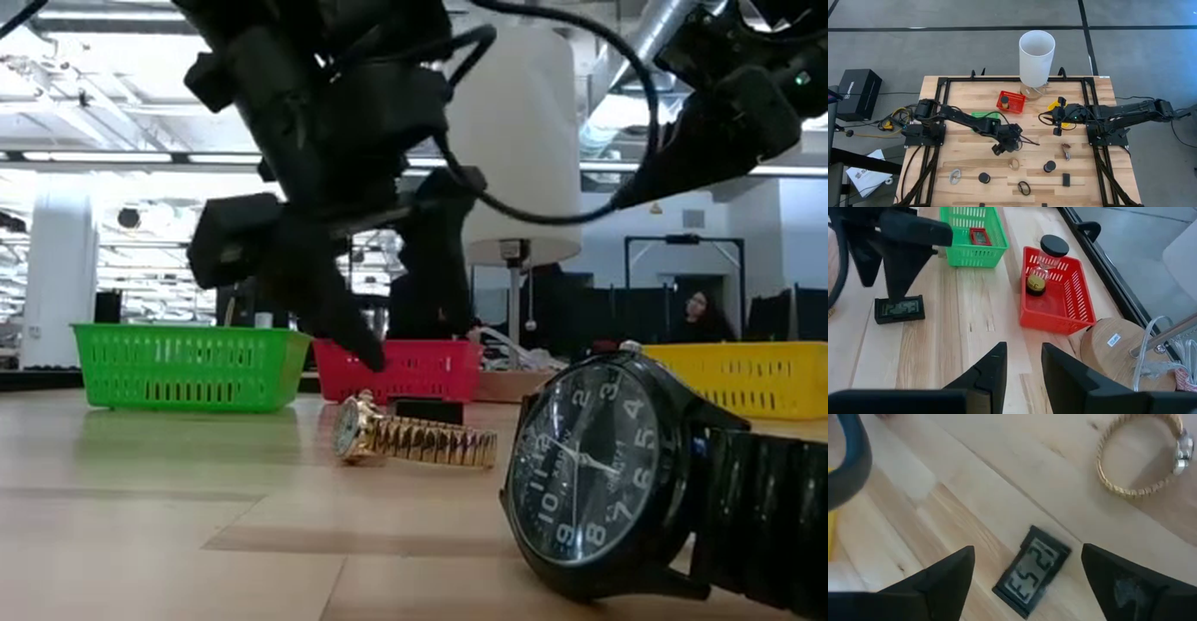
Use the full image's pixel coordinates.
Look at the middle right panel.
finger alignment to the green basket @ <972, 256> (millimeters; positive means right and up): [-70, +33]
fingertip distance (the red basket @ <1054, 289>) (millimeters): 309
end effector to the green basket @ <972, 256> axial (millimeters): 270
